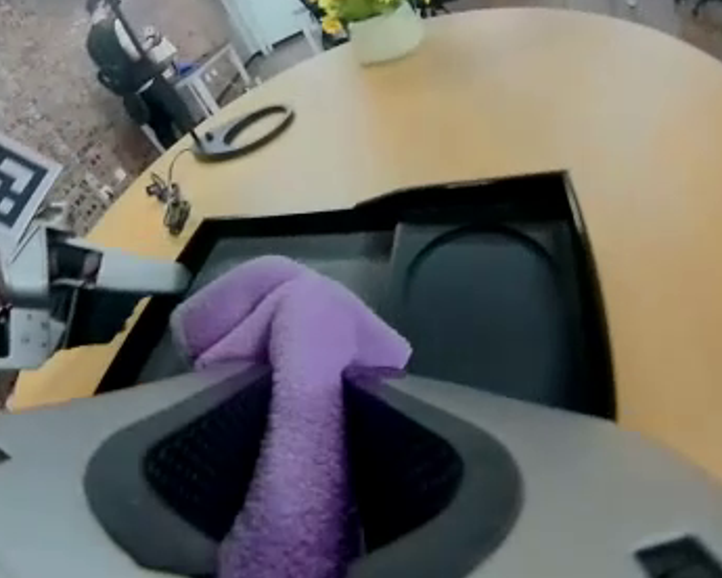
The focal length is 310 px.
Q: From where the camera is, is the purple terry cloth at column 291, row 369 the more distant one compared to the point at column 499, row 306? Write 1 for yes and 0 for no.
A: 0
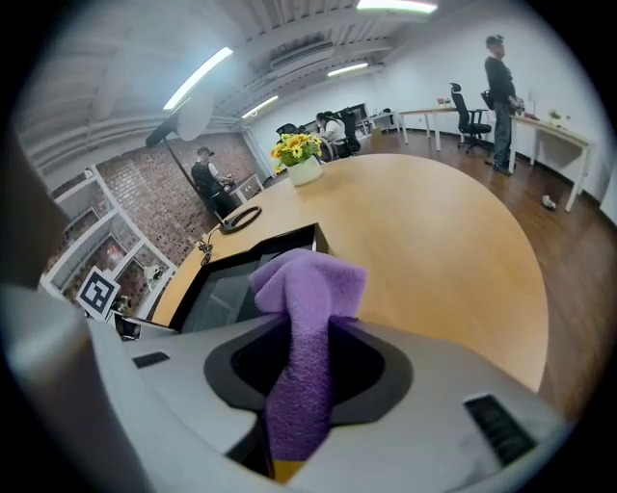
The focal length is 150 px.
Q: From where the camera is, is the point at column 306, row 162 the more distant one compared to the cloth at column 309, row 288? Write 1 for yes and 0 for no.
A: 1
